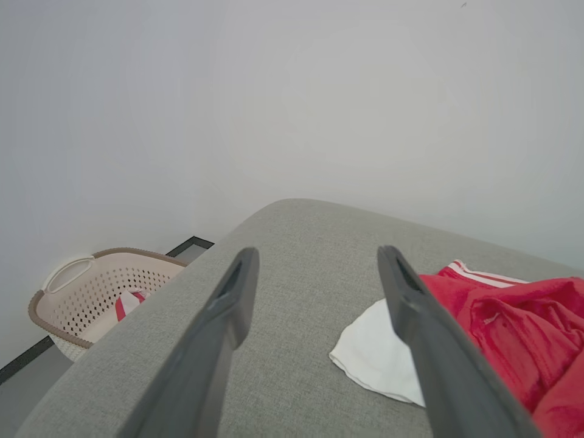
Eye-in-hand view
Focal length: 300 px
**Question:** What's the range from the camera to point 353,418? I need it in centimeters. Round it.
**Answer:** It's about 22 centimeters away.

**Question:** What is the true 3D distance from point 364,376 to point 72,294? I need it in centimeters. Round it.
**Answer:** About 67 centimeters apart.

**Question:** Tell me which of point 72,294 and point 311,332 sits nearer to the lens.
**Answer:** Point 311,332 is nearer the lens.

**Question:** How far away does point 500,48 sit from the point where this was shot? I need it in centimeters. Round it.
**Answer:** It's roughly 46 centimeters from the lens.

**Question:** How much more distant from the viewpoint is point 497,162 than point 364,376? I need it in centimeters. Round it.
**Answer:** I'd say 29 centimeters.

